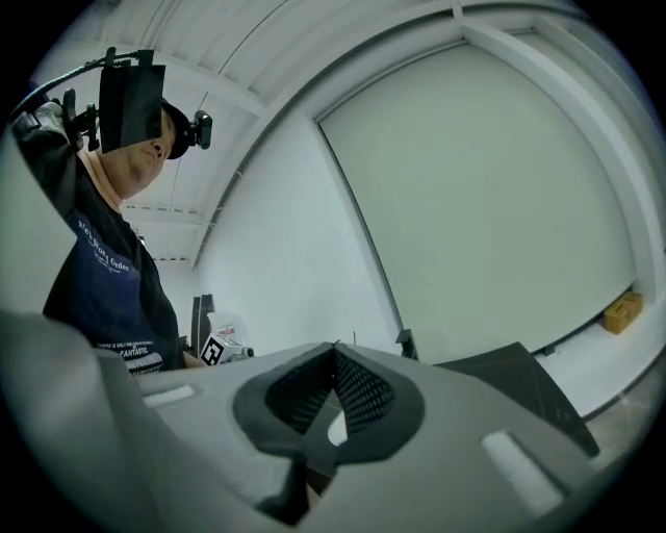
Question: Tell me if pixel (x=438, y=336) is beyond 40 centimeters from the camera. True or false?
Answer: True.

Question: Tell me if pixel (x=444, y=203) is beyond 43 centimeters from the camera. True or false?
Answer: True.

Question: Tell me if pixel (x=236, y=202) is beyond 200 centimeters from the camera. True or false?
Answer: False.

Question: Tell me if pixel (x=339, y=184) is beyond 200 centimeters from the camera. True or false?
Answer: False.

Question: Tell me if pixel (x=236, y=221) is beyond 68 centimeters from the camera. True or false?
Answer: True.

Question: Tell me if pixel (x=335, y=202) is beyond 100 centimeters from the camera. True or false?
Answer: False.

